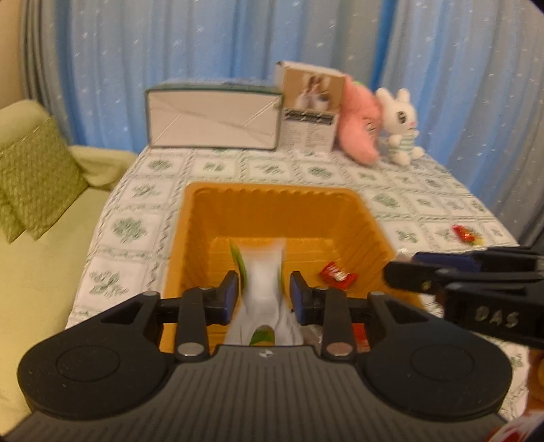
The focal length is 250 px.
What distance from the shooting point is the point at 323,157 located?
0.537 metres

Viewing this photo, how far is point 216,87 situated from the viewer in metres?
0.447

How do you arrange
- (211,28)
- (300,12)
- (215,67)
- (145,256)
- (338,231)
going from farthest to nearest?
(215,67) → (211,28) → (300,12) → (338,231) → (145,256)

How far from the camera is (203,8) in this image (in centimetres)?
59.1

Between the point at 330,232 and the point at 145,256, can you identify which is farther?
the point at 330,232

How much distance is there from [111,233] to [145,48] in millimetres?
785

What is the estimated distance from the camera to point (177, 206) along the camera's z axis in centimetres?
35.1

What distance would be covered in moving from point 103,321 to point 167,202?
1.007 feet

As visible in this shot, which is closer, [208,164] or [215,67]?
[208,164]

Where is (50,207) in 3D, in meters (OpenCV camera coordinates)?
(-0.815, -0.030, 0.709)

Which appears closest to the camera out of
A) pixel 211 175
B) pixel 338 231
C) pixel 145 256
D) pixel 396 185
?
pixel 145 256

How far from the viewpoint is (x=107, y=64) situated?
0.752m

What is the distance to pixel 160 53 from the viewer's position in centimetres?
70.8

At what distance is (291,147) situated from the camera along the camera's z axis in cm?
55.3

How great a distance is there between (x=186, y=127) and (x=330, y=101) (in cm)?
30.7

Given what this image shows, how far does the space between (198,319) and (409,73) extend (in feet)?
2.806

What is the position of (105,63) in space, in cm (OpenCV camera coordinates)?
(-65.3, -62.1, 74.8)

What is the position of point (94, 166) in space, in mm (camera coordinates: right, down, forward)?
(-707, -202, 867)

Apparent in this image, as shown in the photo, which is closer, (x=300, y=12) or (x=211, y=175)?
(x=211, y=175)

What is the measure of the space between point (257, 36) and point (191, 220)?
732 mm

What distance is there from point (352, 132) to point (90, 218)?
898 millimetres

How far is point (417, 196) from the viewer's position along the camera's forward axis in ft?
1.484

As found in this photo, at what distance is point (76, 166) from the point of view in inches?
33.30
